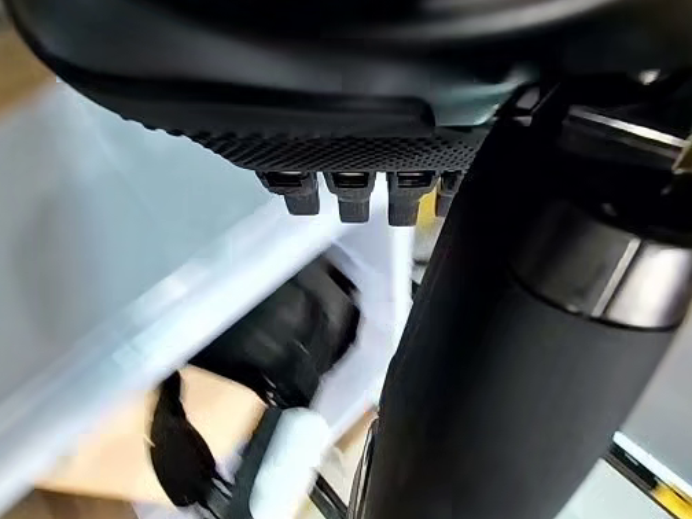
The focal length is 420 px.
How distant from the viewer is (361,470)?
0.307 feet

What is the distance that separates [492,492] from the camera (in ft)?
0.222

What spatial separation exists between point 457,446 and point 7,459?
0.238 metres

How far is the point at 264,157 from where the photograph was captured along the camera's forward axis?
0.281 ft

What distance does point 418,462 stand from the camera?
7.2cm

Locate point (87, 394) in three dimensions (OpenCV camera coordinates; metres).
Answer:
(-0.131, 0.069, 0.227)

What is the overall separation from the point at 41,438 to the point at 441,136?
0.245 metres

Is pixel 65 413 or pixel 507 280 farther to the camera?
pixel 65 413

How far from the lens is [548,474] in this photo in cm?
6.4

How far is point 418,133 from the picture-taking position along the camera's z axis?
2.45 inches

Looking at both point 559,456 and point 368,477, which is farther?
point 368,477

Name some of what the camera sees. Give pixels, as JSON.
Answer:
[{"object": "box wall", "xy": [62, 264]}]

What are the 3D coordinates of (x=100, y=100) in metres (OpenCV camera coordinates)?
(-0.034, -0.022, 0.062)

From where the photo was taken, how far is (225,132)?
0.066 meters

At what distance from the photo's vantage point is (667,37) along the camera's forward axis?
0.141ft

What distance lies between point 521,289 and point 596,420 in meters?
0.025

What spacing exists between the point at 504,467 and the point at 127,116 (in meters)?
0.079

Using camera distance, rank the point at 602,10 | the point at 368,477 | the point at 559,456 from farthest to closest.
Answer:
the point at 368,477 > the point at 559,456 > the point at 602,10
